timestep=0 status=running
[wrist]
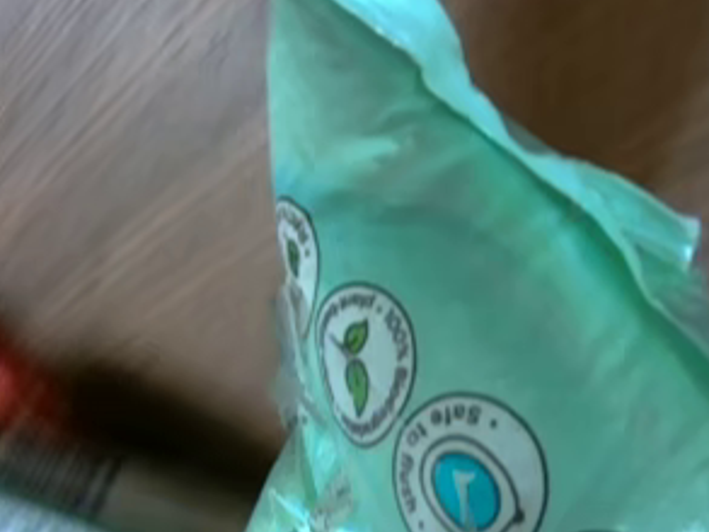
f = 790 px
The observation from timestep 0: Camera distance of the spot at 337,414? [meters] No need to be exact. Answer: Its depth is about 0.08 m.
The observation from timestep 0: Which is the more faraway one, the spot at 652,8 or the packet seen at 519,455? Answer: Probably the spot at 652,8.
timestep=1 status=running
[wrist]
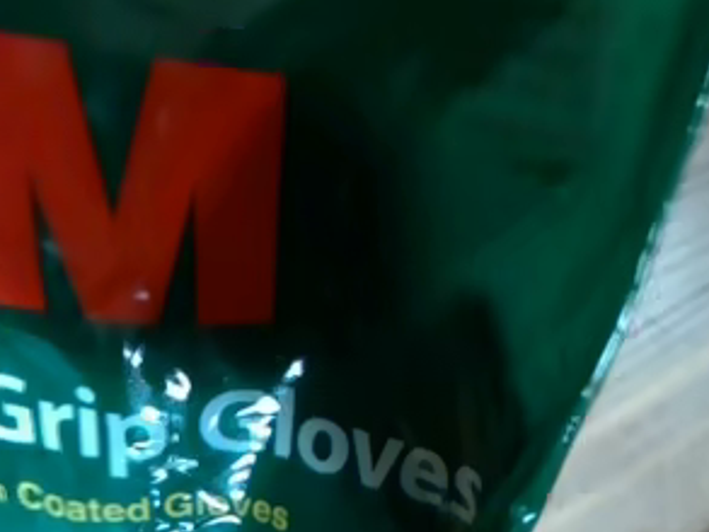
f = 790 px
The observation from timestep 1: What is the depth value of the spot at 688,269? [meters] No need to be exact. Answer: The depth is 0.22 m.
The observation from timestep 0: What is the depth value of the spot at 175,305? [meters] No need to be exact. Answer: About 0.17 m from the camera.
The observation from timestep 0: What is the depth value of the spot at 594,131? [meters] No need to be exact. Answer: I'd estimate 0.11 m.
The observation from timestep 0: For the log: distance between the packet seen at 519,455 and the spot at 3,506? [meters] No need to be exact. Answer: About 0.14 m, straight-line.
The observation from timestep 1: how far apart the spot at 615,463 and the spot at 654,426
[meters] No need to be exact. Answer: About 0.02 m apart.
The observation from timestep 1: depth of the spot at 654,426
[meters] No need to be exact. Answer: Maybe 0.25 m.
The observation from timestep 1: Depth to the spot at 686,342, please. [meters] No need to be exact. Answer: The camera is 0.24 m from the spot at 686,342.
